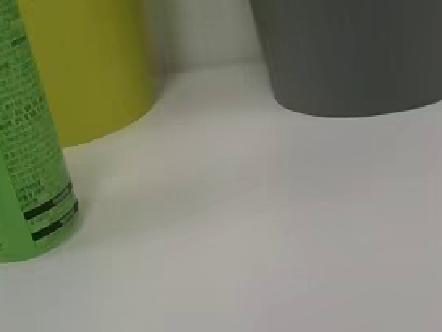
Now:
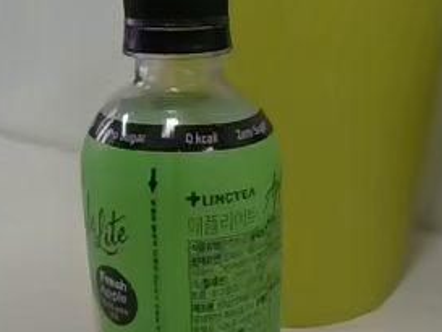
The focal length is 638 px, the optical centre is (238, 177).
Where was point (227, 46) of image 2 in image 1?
out of view
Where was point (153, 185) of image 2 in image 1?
out of view
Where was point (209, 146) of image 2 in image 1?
out of view
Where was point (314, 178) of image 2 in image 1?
[55, 21]
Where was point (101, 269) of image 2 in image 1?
out of view
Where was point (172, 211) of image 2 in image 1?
out of view
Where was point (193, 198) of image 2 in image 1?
out of view
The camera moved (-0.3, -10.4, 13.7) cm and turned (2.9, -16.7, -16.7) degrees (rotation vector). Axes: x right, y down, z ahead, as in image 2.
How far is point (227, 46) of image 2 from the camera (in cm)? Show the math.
In image 1: out of view, so can't triangulate
Depth ≈ 18.4 cm
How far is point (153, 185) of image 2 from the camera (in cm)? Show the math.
In image 1: out of view, so can't triangulate
Depth ≈ 17.3 cm
